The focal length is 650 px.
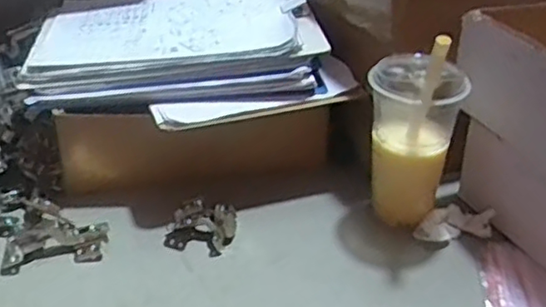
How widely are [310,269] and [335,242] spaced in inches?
1.92

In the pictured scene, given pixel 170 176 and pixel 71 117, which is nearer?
pixel 71 117

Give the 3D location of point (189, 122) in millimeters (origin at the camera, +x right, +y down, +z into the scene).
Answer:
(-82, -30, 638)

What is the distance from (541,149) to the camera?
57.6 cm

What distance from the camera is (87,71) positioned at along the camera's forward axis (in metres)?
0.672

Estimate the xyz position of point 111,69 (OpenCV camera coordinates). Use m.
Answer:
(-0.167, -0.087, 0.675)

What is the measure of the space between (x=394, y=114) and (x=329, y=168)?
0.476 ft

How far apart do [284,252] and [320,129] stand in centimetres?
15.4

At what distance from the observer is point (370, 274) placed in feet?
1.991

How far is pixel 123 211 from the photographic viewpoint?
0.679m

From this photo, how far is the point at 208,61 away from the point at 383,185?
224mm

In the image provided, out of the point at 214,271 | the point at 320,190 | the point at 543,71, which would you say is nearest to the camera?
the point at 543,71

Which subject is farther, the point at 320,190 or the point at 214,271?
the point at 320,190

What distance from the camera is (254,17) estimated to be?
763 mm

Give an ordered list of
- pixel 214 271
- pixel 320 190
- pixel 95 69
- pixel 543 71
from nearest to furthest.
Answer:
pixel 543 71
pixel 214 271
pixel 95 69
pixel 320 190

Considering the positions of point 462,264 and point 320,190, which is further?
point 320,190

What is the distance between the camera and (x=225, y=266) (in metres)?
0.613

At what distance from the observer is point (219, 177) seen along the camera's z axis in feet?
2.382

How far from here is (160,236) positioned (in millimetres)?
647

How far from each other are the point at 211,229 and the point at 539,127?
1.041 ft

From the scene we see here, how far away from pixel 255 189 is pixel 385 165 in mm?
165

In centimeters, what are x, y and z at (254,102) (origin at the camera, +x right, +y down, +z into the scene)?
(-2.0, -5.3, 67.9)

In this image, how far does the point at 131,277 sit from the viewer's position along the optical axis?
1.966 feet
